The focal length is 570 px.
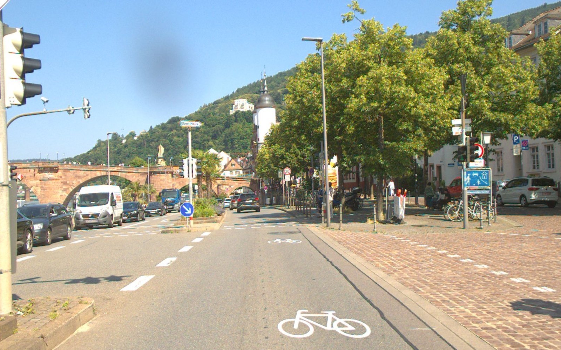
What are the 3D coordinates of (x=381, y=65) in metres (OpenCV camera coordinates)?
(3.90, -4.02, 22.05)

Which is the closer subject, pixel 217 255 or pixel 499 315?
pixel 499 315

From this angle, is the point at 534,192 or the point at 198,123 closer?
the point at 198,123

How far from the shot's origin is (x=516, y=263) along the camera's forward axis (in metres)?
10.6

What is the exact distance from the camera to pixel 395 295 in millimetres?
7817

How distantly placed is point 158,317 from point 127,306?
88cm

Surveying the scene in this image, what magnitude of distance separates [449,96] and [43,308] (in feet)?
66.4

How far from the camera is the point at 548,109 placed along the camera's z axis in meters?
25.0

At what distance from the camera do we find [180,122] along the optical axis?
85.0 ft

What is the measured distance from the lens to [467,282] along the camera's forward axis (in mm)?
8772

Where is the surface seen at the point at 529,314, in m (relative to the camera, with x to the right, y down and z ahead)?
(2.90, 1.55, 6.64)

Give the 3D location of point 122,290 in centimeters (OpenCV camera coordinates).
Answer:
(-245, 172, 873)

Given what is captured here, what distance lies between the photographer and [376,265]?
35.7 feet

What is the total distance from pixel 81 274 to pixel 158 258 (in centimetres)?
258

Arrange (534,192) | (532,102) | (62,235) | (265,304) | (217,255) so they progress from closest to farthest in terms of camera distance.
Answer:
(265,304), (217,255), (62,235), (532,102), (534,192)

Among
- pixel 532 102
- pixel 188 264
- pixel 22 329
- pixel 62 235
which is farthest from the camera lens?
pixel 532 102

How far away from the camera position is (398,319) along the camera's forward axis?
6.60 meters

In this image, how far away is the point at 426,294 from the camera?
307 inches

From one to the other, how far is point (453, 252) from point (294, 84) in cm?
1920

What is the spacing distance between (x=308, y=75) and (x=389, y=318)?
24.7 m

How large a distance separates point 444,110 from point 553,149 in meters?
24.6

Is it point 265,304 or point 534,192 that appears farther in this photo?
point 534,192

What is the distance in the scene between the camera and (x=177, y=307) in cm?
729
